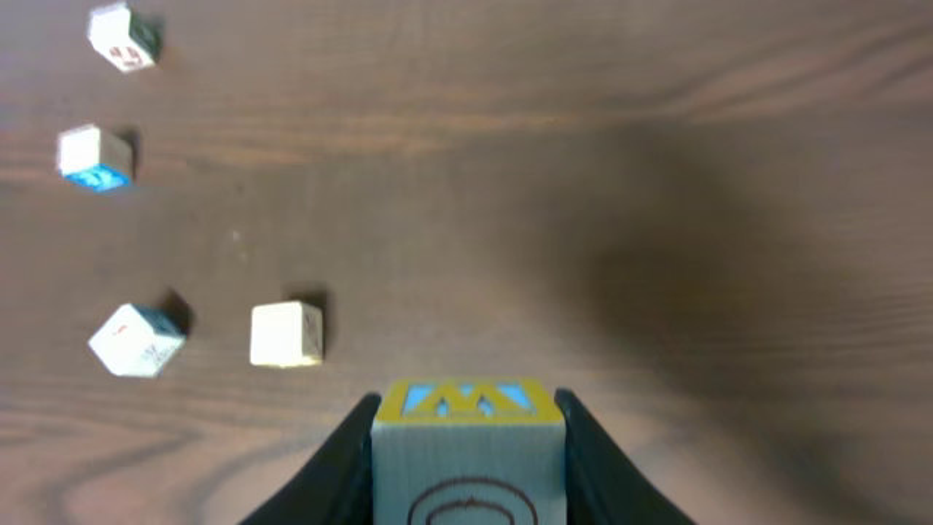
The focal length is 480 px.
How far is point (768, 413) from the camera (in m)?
0.242
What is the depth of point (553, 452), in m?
0.076
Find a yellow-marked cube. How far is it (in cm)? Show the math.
Position in the image: (468, 432)
Edges: (372, 451), (563, 451)
Apparent size = 563 - 372 = 191 px
Physical size ≈ 3.1 cm
Distance = focal length · physical size / apparent size = 480 · 3.1 / 191 = 7.8 cm
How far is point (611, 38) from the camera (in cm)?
32.3
